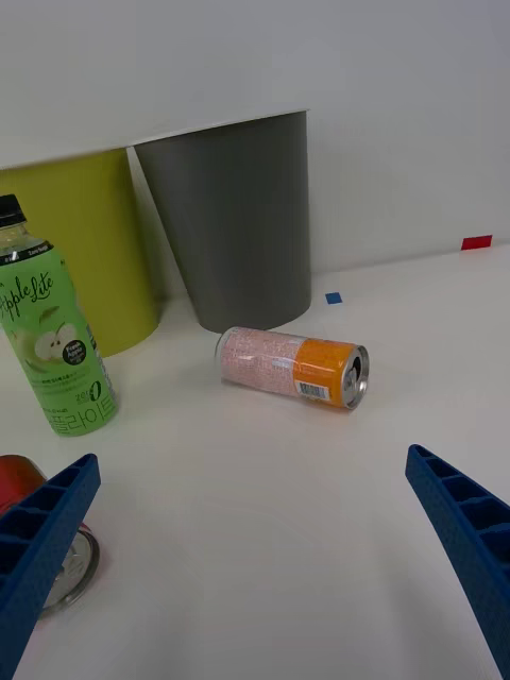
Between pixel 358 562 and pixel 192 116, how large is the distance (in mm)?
543

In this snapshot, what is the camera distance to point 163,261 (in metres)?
0.628

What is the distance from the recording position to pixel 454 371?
36.8 cm

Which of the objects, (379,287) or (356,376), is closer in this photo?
(356,376)

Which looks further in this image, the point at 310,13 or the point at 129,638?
the point at 310,13

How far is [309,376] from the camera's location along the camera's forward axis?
1.092 feet

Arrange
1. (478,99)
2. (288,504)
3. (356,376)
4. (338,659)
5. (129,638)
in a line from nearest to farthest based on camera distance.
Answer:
(338,659) → (129,638) → (288,504) → (356,376) → (478,99)

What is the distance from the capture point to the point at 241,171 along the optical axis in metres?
0.411

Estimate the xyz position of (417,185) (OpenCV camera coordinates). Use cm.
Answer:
(23.4, -22.3, 59.3)

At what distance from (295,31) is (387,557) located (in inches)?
22.41

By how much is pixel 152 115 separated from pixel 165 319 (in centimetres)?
27.1

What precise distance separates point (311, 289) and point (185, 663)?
0.477m

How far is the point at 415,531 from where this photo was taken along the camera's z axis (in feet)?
0.776

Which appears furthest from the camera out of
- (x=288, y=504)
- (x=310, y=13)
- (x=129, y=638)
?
(x=310, y=13)

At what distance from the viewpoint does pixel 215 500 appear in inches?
11.12

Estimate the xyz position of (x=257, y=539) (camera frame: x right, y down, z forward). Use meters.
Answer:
(0.002, 0.119, 0.250)

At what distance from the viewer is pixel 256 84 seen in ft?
1.736

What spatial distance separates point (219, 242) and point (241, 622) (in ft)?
1.142

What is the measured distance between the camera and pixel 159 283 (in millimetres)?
647

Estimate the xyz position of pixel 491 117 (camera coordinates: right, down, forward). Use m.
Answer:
(0.318, -0.299, 0.552)

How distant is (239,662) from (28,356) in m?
0.262

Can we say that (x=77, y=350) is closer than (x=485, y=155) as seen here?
Yes

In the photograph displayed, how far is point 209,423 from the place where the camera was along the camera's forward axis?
36.2 centimetres
